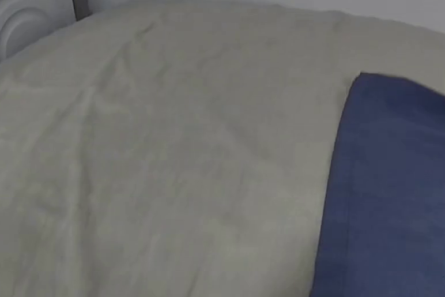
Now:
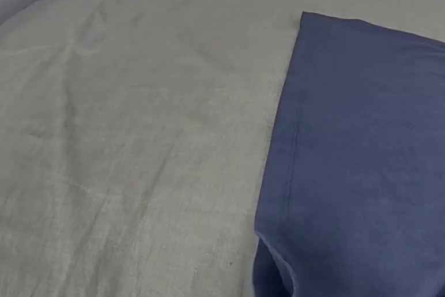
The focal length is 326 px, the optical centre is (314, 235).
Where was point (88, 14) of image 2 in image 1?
[111, 57]
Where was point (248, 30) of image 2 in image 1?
[283, 102]
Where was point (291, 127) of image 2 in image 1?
[337, 242]
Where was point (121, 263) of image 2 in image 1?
out of view
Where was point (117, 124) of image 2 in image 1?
[138, 214]
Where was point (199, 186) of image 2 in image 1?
out of view
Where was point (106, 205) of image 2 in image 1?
out of view
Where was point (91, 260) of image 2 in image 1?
out of view
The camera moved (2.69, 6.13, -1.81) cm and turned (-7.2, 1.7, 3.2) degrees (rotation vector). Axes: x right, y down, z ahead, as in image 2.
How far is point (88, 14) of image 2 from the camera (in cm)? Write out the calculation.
Match in image 1: (111, 57)
Lens distortion: too large to triangulate
Depth by eye ≈ 41.7 cm
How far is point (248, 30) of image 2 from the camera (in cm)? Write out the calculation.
Match in image 1: (283, 102)
Lens distortion: too large to triangulate
Depth by eye ≈ 35.0 cm
